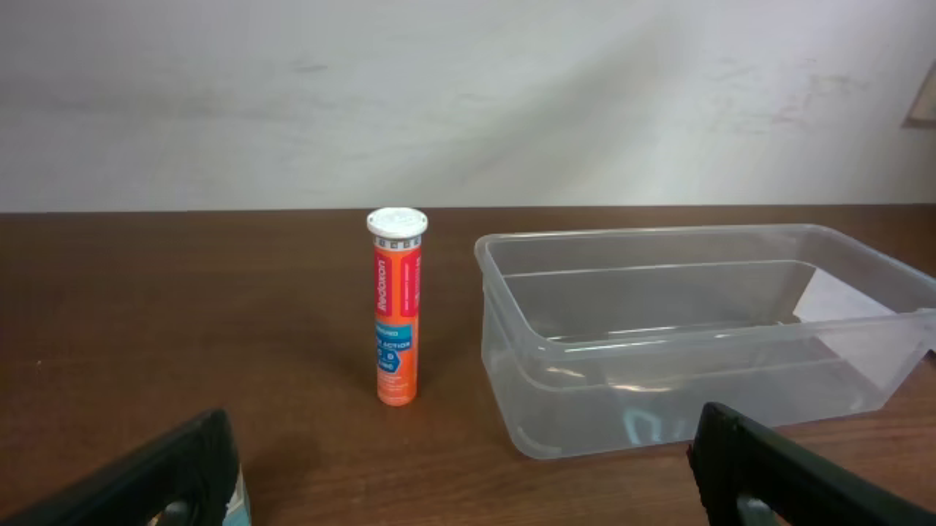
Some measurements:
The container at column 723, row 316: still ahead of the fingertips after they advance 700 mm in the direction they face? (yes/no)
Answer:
No
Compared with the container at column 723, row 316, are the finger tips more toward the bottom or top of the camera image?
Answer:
The finger tips are nearer the bottom of the camera image than the container at column 723, row 316.
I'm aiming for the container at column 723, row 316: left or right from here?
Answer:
My answer: right.
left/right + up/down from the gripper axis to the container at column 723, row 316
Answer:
Move the gripper 231 mm right and 160 mm down.
